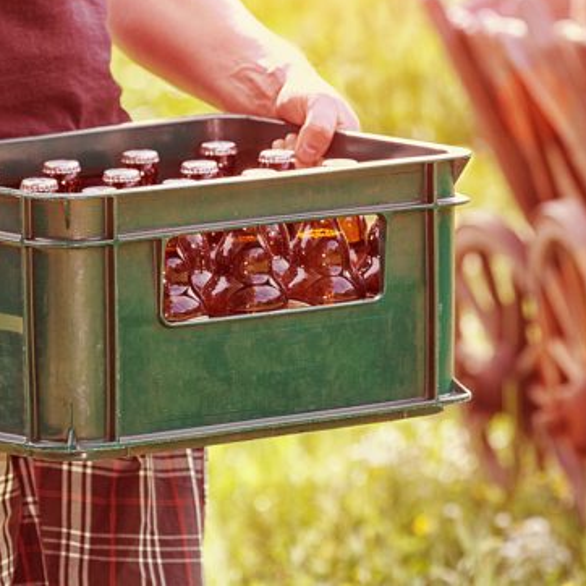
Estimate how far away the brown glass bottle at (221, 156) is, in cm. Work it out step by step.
Endpoints: (198, 152), (238, 152)
Actual size: about 3.5 cm
Size in the image = 238 - 198 = 40 px
Focal length: about 3400 px
Distance = focal length * actual size / size in the image = 3400 * 3.5 / 40 = 297.5 cm
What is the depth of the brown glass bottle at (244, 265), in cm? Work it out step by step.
Endpoints: (244, 228), (244, 314)
Actual size: about 7.3 cm
Size in the image = 314 - 228 = 86 px
Distance = focal length * actual size / size in the image = 3400 * 7.3 / 86 = 288.6 cm
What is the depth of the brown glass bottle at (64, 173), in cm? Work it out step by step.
Endpoints: (42, 173), (81, 173)
Actual size: about 3.4 cm
Size in the image = 81 - 42 = 39 px
Distance = focal length * actual size / size in the image = 3400 * 3.4 / 39 = 296.4 cm
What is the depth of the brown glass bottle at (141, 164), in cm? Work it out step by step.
Endpoints: (120, 162), (160, 162)
Actual size: about 3.6 cm
Size in the image = 160 - 120 = 40 px
Distance = focal length * actual size / size in the image = 3400 * 3.6 / 40 = 306.0 cm
